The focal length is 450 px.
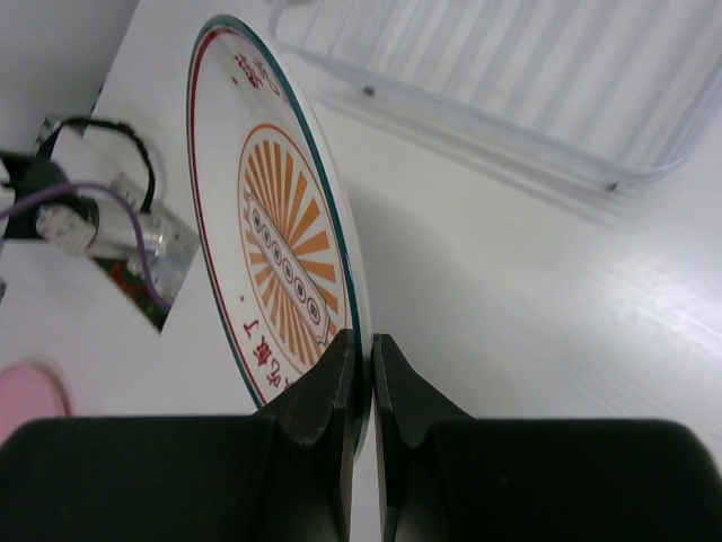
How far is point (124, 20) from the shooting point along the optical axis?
2.352ft

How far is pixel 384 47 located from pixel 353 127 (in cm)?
7.8

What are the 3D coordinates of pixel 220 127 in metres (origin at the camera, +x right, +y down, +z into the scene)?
(-0.071, -0.071, 0.211)

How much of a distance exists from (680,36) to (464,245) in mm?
205

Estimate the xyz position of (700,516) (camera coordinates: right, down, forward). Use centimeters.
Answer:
(2.2, 1.6, 2.9)

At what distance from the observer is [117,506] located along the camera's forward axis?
0.097ft

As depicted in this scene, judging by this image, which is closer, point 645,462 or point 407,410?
point 645,462

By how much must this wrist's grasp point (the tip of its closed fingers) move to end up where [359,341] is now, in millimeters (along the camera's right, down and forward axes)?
(0, -3, -24)

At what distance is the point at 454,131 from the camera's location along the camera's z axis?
14.77 inches

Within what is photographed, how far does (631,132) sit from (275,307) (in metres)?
0.276

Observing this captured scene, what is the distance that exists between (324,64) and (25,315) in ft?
1.985

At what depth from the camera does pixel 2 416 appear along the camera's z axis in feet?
2.177

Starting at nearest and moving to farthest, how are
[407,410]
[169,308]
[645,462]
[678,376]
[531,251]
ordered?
[645,462] → [407,410] → [678,376] → [531,251] → [169,308]

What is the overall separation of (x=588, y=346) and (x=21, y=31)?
842 millimetres

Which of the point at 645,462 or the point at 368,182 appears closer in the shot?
the point at 645,462

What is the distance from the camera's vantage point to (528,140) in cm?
34.6

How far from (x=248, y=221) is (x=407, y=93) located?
0.243 meters

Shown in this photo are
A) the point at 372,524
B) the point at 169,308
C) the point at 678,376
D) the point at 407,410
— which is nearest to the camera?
the point at 407,410

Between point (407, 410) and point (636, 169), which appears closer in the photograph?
point (407, 410)

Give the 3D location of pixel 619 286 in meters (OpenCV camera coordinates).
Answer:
(0.175, 0.007, 0.308)

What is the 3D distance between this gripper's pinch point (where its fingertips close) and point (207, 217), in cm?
14.3

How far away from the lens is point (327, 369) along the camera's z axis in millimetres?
106

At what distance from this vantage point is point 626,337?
0.304 metres

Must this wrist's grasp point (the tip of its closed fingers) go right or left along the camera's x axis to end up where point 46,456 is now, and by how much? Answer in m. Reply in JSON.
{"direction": "left", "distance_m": 0.021}

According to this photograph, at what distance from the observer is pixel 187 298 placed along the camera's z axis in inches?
19.93

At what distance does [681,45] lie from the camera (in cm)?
30.2

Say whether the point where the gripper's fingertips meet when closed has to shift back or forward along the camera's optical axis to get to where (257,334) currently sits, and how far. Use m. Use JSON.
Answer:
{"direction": "forward", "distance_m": 0.087}
